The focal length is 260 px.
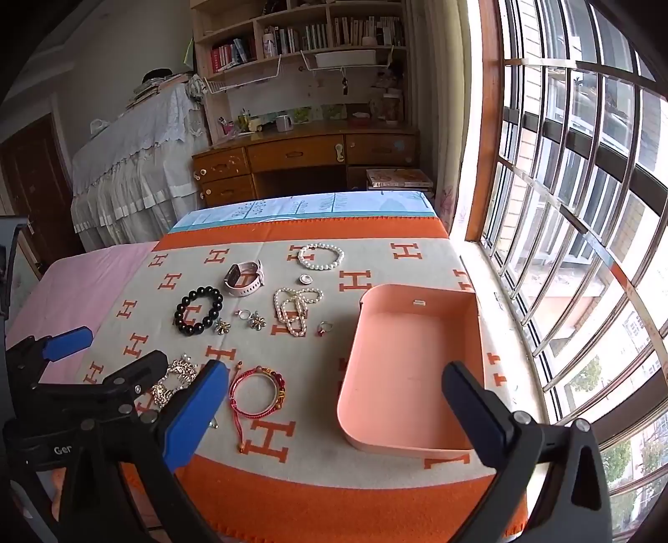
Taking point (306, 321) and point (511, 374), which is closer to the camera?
point (306, 321)

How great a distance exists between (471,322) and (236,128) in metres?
1.730

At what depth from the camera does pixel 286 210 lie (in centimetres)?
56.0

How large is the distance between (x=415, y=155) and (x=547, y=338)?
37.52 inches

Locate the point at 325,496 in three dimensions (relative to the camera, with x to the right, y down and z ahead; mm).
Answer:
(-8, 184, 171)

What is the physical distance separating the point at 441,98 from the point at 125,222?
1891mm

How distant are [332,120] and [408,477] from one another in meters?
1.675

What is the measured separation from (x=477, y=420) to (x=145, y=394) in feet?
1.188

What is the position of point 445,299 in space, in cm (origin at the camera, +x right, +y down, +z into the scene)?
(12.8, 1.4, 27.8)

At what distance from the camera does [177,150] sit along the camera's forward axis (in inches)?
43.73

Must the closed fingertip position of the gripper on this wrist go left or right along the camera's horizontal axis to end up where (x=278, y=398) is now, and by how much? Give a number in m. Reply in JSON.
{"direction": "left", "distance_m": 0.060}

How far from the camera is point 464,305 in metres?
0.273

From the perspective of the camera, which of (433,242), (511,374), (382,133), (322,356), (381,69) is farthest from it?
(381,69)

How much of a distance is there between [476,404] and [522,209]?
83.0 centimetres

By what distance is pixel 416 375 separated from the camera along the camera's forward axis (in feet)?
0.814

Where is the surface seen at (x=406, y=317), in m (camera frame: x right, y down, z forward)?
(0.087, 0.036, 0.303)

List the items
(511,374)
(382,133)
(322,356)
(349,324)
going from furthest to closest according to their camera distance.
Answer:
(382,133), (511,374), (349,324), (322,356)

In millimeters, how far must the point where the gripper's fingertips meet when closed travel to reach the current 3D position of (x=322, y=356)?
160

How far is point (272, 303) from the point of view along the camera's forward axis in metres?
0.351

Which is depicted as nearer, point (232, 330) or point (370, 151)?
point (232, 330)

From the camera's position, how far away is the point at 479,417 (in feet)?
0.228

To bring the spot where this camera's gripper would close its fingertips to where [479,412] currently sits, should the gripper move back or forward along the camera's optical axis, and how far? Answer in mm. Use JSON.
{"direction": "back", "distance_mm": 58}

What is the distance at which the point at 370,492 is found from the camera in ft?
0.557

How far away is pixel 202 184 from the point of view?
1233 millimetres

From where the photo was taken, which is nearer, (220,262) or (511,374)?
(220,262)

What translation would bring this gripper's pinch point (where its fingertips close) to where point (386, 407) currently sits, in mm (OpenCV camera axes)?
(49, 81, 98)

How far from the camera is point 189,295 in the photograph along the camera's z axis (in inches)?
14.39
